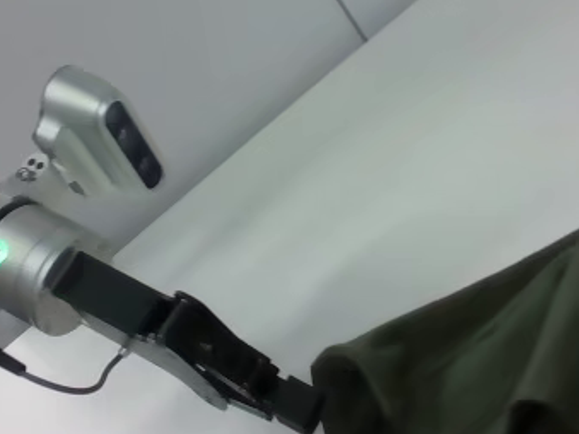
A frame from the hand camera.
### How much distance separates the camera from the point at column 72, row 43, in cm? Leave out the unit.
83.5

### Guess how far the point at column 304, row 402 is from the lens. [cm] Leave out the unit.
48.3

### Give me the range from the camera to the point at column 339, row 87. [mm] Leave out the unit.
855

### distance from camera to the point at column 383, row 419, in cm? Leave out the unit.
47.6

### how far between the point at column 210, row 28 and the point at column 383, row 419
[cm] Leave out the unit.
48.4

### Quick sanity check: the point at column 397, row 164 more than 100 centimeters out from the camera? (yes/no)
No

